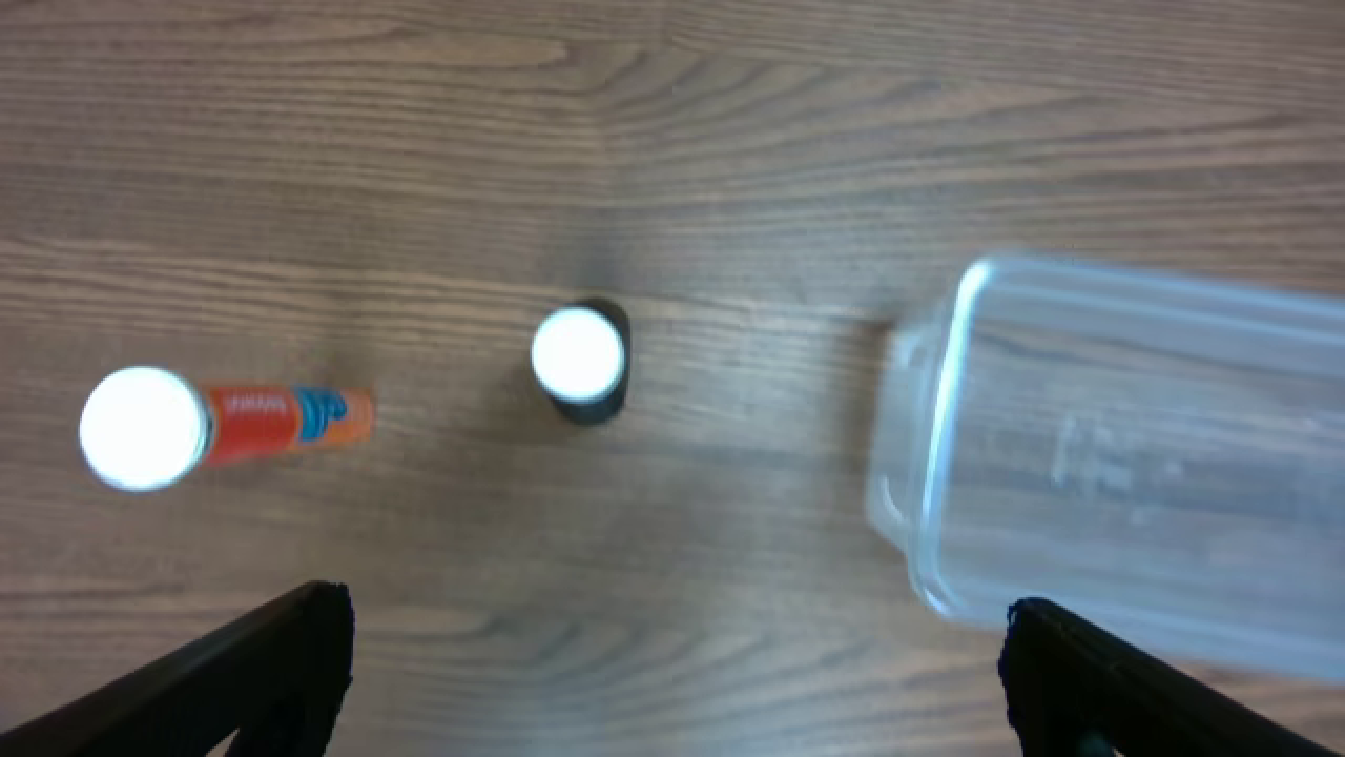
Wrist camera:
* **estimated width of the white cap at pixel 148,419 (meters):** 0.036
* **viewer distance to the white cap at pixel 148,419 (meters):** 0.197
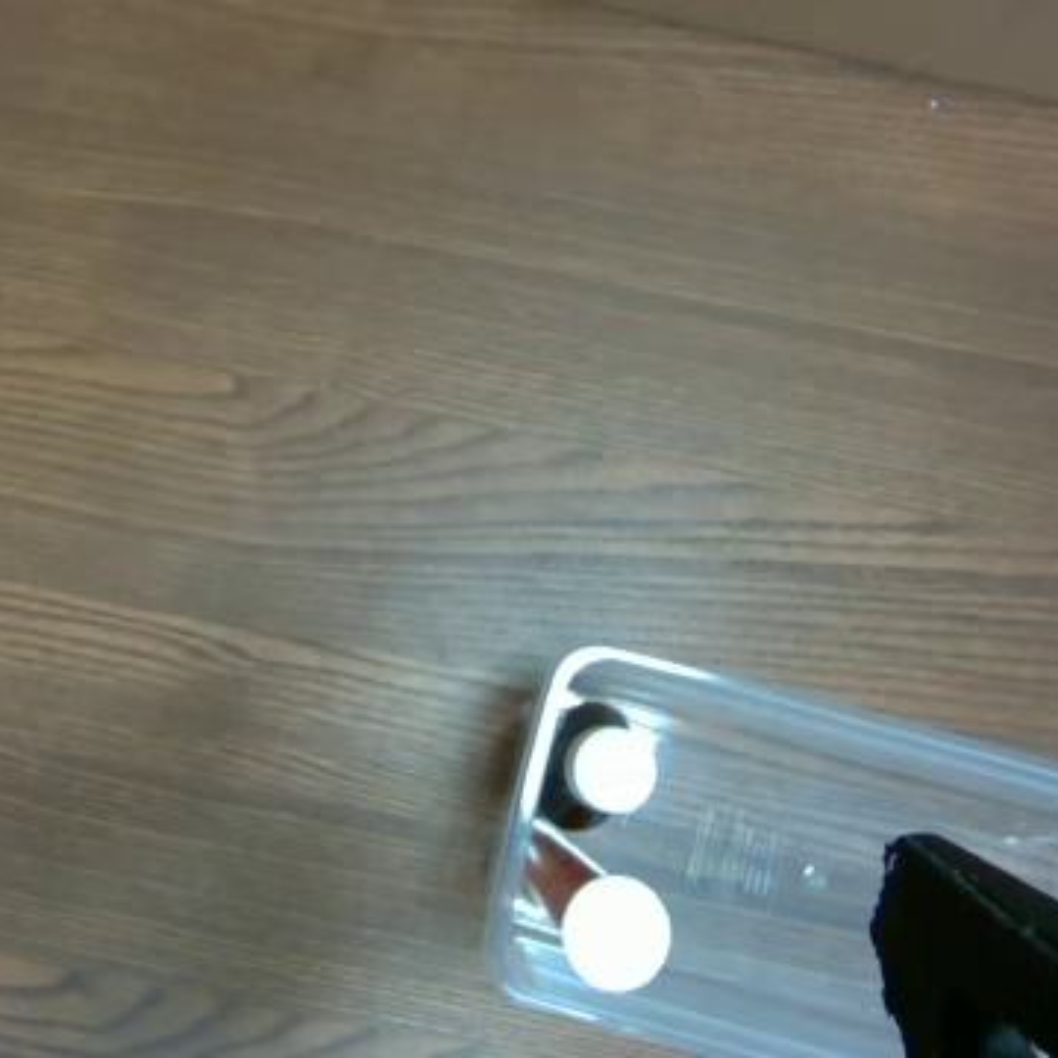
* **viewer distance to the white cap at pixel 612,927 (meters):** 0.301
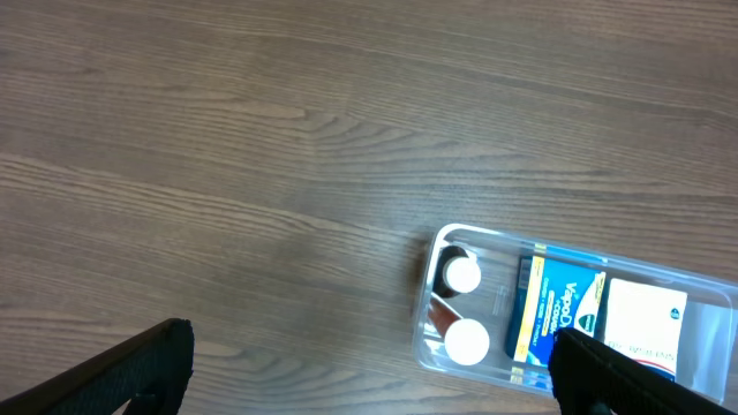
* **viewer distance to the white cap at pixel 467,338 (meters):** 0.286
